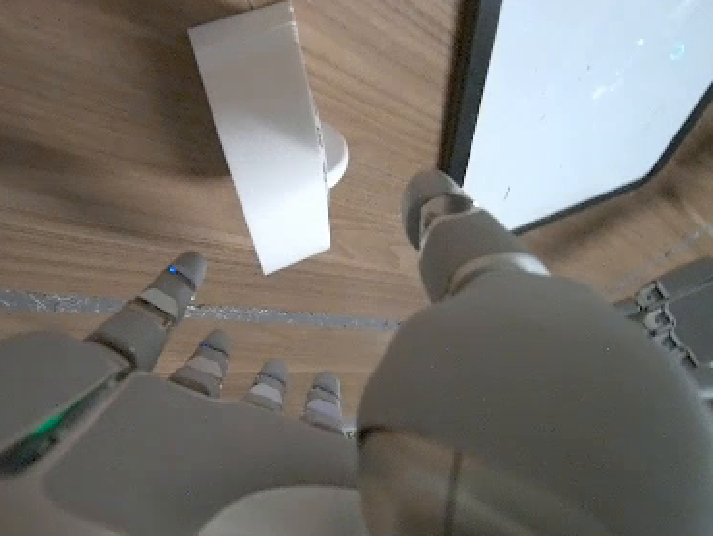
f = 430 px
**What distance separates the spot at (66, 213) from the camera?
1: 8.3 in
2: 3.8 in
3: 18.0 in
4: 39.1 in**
1

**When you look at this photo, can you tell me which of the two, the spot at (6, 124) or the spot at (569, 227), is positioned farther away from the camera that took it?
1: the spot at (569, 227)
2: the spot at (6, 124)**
1

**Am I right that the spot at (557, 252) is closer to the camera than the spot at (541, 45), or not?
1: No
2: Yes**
1

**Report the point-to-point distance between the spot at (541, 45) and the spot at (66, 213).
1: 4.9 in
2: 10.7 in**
2

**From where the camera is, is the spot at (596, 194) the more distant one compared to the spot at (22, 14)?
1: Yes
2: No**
1

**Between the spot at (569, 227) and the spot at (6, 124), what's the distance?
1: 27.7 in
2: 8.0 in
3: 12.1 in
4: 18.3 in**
4

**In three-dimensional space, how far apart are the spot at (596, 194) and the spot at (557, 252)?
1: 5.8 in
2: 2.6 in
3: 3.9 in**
3

